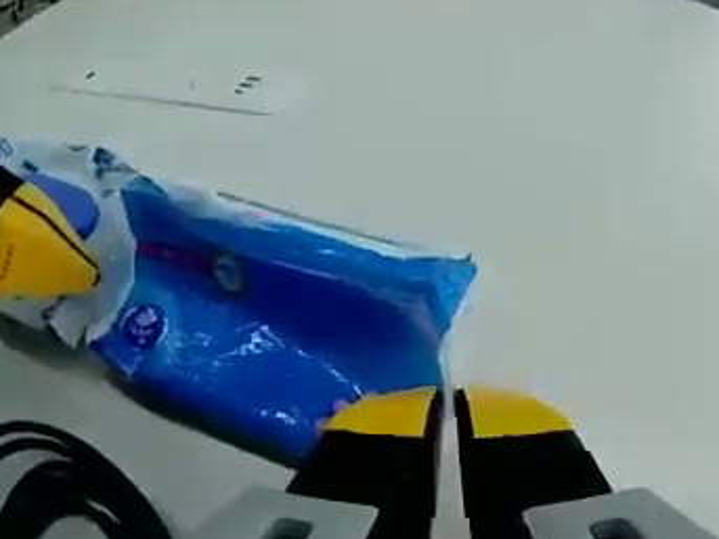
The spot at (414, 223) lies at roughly 0.22 m from the camera.
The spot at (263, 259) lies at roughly 0.15 m from the camera.
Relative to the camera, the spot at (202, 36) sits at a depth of 0.40 m.
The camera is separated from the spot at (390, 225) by 0.22 m.
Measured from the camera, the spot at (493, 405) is 0.10 m away.
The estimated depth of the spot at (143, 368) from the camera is 0.16 m.
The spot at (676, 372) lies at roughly 0.15 m from the camera.
